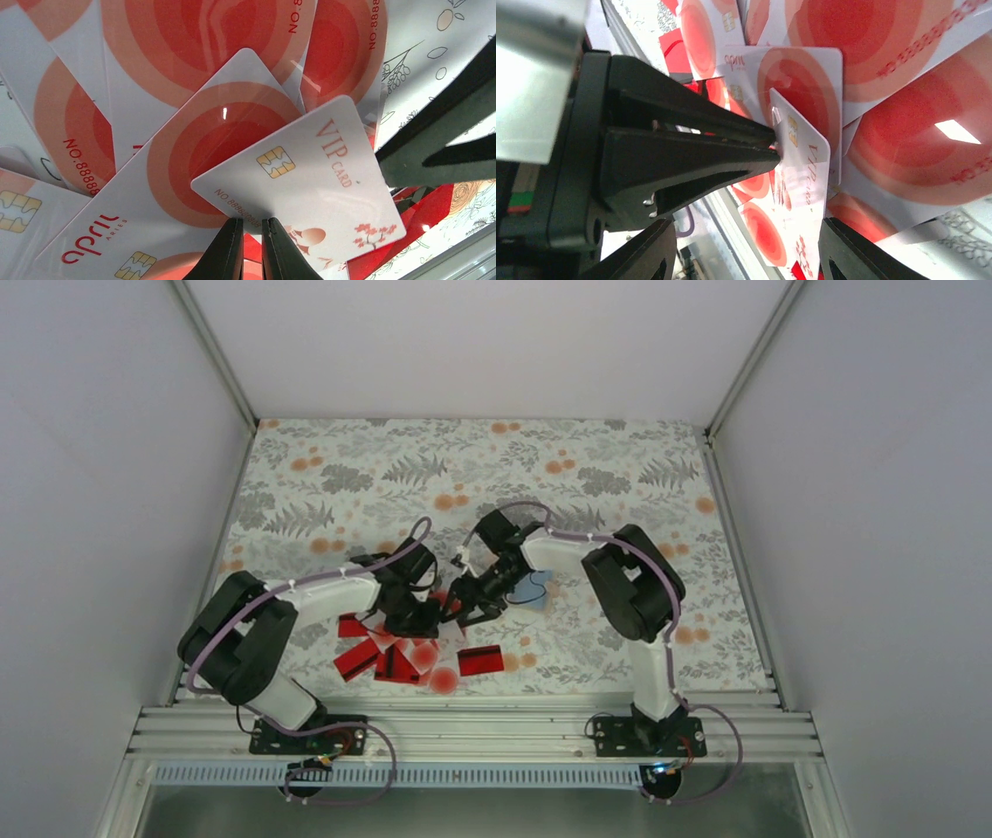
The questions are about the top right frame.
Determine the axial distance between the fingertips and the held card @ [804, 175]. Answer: 2.5 cm
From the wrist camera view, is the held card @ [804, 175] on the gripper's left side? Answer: No
